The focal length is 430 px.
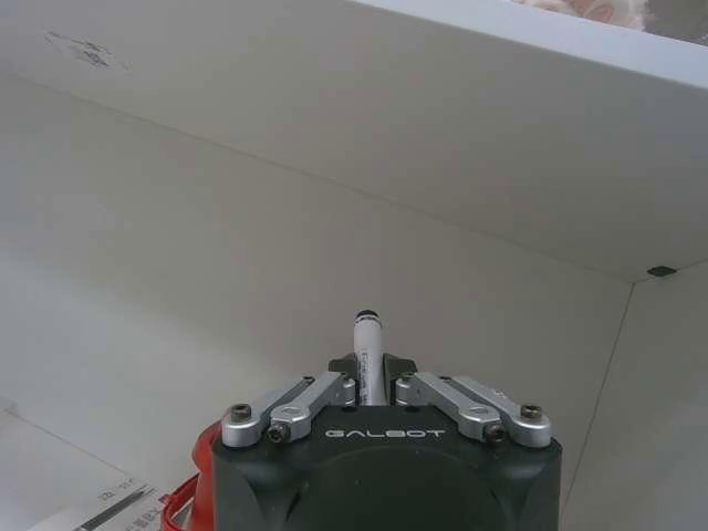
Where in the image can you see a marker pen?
(368, 357)

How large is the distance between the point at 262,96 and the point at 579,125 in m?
0.207

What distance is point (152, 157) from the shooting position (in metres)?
0.461

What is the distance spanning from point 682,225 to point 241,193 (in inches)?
14.20

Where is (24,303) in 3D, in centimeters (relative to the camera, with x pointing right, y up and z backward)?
(-33.5, -3.6, -44.6)

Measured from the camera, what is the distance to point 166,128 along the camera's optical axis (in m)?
0.464

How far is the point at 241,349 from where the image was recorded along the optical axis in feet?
1.338

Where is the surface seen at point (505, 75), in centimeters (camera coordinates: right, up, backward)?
(7.1, 8.8, -19.5)

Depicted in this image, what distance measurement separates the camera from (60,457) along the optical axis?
1.245 ft

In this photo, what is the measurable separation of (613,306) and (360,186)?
248mm

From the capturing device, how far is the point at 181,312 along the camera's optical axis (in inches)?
16.64

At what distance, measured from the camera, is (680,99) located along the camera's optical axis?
0.169 m

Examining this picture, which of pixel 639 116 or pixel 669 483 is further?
pixel 669 483

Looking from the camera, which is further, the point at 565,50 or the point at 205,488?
the point at 205,488

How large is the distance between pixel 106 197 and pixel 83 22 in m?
0.195

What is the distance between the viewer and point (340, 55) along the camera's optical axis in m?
0.228

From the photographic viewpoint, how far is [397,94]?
24.1cm

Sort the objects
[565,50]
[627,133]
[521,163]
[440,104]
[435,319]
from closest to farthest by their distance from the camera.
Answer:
1. [565,50]
2. [627,133]
3. [440,104]
4. [521,163]
5. [435,319]
